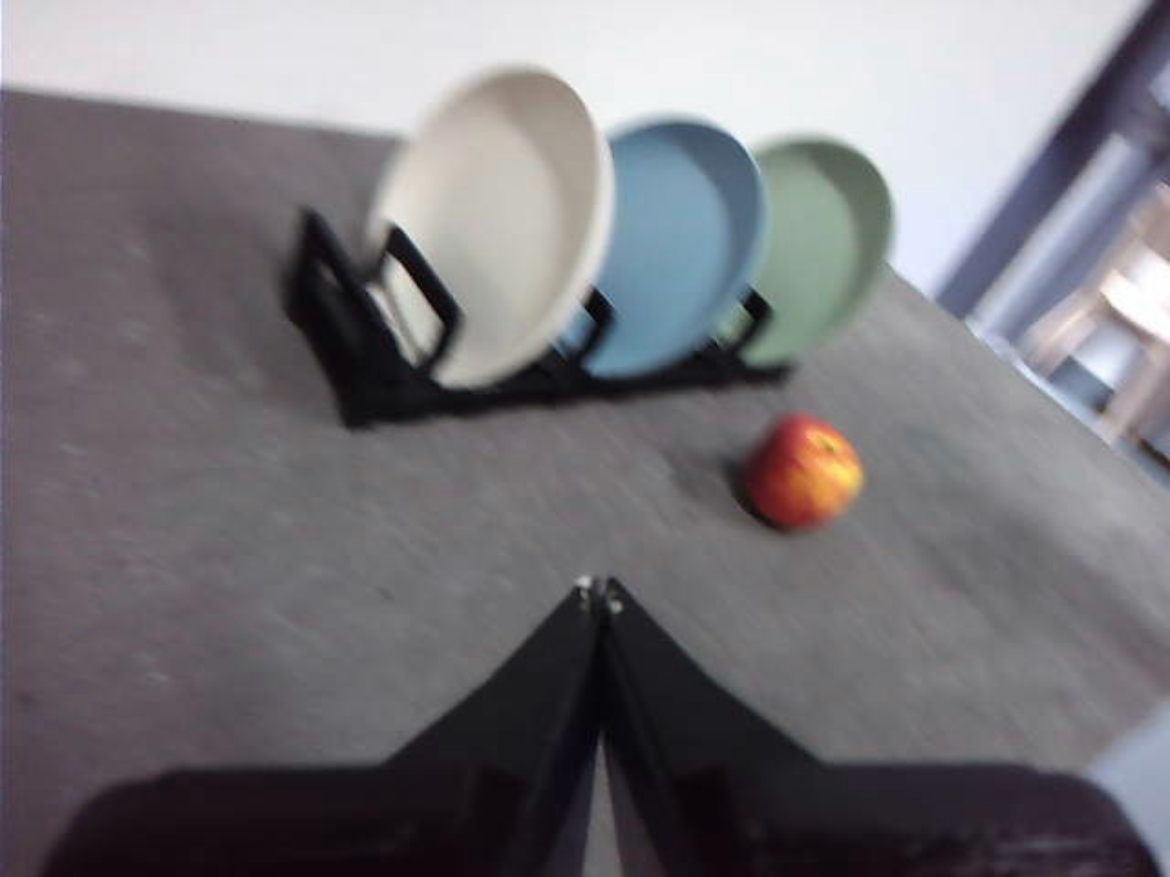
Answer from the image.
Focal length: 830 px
Question: teleop here, will the apple fit between the pads at 4.1 inches open? Answer in JSON.
Answer: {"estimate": true}

